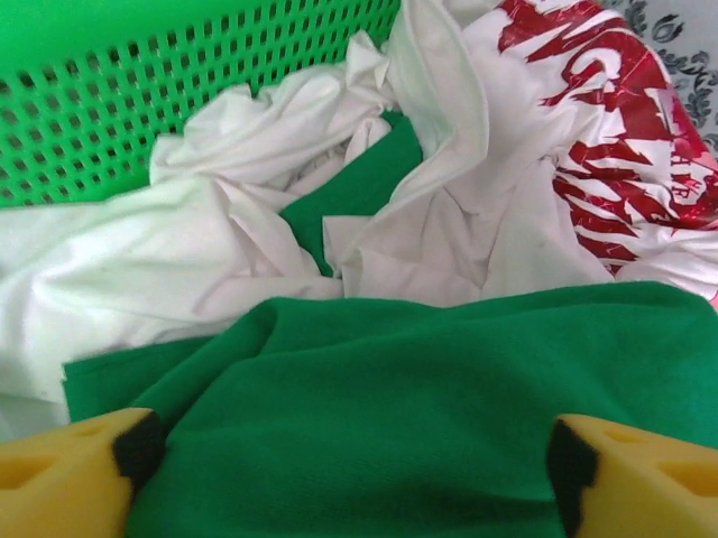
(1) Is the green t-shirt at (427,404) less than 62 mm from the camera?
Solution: No.
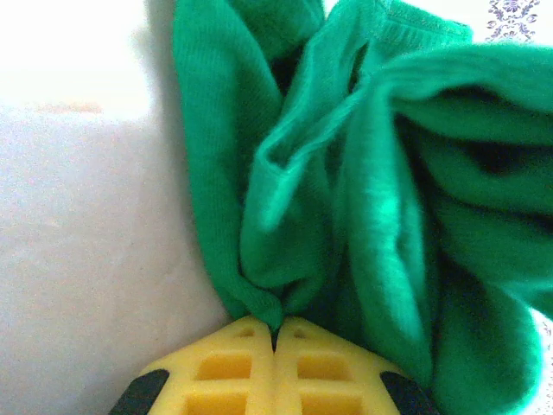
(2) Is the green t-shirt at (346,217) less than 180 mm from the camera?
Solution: Yes.
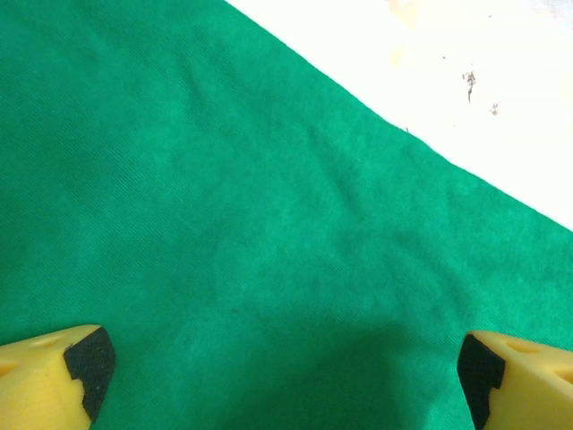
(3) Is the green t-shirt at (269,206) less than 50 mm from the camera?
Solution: No.
